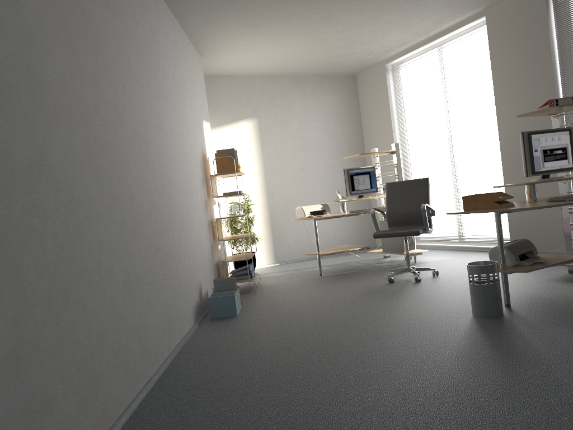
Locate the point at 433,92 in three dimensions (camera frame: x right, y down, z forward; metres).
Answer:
(2.10, -1.75, 7.08)

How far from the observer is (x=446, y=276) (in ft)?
16.8

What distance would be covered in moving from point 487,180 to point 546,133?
2.34m

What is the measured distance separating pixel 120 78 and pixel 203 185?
2.52 meters

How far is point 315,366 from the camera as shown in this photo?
9.54ft

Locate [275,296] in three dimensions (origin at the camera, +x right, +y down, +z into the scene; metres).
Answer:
(-0.11, 0.86, 5.21)

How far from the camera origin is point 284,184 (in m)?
7.93

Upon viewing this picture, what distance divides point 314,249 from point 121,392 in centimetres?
578

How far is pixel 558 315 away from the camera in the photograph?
10.9 ft

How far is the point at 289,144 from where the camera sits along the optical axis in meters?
7.99

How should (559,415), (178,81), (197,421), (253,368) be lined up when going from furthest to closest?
(178,81) → (253,368) → (197,421) → (559,415)

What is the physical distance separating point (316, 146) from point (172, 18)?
3754mm

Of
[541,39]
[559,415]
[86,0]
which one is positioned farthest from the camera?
[541,39]

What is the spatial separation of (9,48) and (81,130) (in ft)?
1.99

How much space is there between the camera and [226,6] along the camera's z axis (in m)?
4.98

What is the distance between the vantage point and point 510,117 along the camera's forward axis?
5.93 meters

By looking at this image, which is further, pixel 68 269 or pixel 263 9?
pixel 263 9

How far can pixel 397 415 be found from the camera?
84.8 inches

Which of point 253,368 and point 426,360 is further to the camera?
point 253,368

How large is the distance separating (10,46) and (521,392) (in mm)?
2560

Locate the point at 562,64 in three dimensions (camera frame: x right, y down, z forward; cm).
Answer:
(297, -162, 534)

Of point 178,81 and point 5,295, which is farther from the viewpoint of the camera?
point 178,81

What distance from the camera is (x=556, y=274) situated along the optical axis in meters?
4.61
